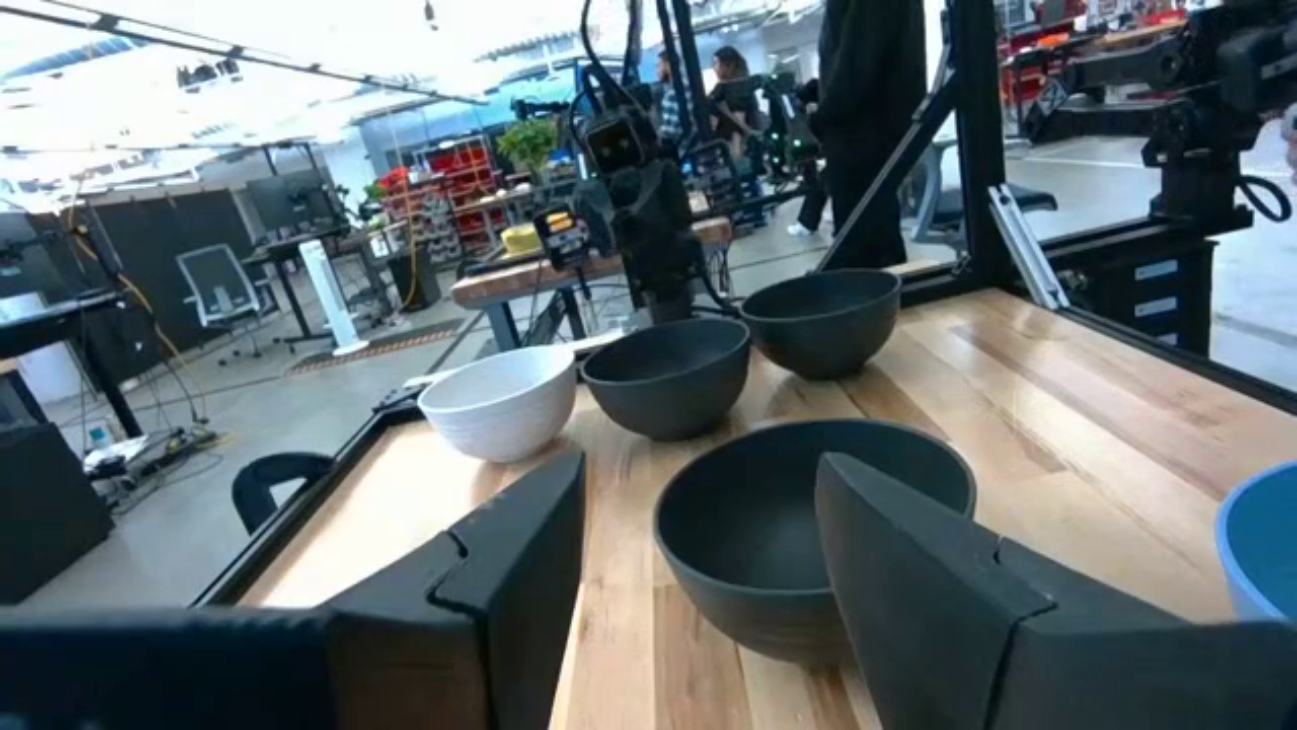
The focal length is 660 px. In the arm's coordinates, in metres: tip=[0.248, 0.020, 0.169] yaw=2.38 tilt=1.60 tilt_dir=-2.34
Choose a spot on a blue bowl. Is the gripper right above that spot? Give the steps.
Blue bowl: pixel (1259, 509)
Where the gripper would land: below the image
Gap right in the image ~ 0.197 m
Gap up in the image ~ 0.125 m
Image right, in the arm's axes = (cos(yaw), sin(yaw)) = (cos(2.38), sin(2.38)) = (-0.724, 0.690)
Image up, in the arm's axes = (-sin(yaw), cos(yaw)) = (-0.690, -0.724)
Move = gap right * image right + gap up * image up = 0.197 * (-0.724, 0.690) + 0.125 * (-0.690, -0.724) = (-0.229, 0.045) m
Goal = tip + move = (0.248, 0.020) + (-0.229, 0.045) = (0.019, 0.065) m
Length of the move = sqrt((-0.229)**2 + 0.045**2) = 0.233 m
Lined up (within 0.02 m)? 0.233 >= 0.02, so no
